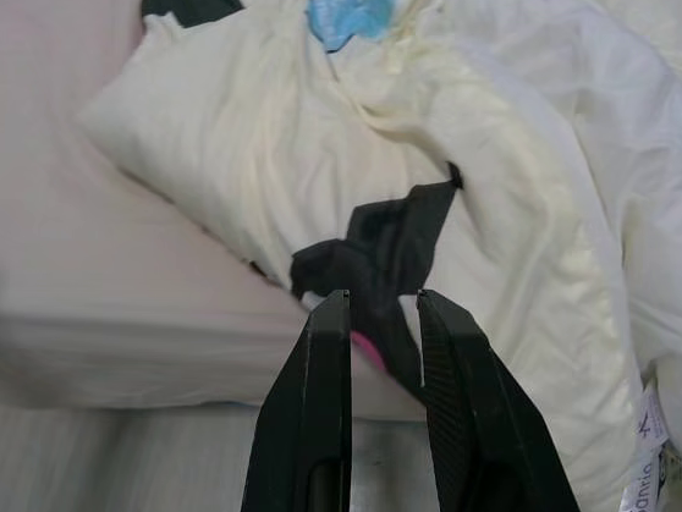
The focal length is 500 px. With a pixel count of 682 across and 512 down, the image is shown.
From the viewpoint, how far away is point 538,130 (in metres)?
0.181

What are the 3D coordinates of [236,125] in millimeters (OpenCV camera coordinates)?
(-44, -56, 209)

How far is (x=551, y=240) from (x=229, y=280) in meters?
0.143

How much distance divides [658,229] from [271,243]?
0.143m

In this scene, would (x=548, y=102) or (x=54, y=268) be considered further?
(x=54, y=268)

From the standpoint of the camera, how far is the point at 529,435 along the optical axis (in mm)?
71

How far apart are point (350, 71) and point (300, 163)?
0.051 metres

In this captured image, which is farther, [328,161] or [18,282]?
[18,282]

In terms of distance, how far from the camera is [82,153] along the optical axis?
0.270m

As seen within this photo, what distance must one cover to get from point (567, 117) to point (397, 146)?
0.214 ft

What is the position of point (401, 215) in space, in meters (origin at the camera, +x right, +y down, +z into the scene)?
(0.023, -0.015, 0.185)

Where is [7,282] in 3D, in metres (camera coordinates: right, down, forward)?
(-0.164, 0.013, 0.241)

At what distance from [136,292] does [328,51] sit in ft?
0.473

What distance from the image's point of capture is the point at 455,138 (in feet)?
0.598

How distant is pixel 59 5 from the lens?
31.9 cm

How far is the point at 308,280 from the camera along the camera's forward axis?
197 millimetres

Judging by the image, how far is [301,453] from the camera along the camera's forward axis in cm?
6.7

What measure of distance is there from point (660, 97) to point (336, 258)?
13.1 cm

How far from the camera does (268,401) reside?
7.6cm

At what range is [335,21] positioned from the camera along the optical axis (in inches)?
8.62

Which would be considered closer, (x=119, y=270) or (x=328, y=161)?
(x=328, y=161)
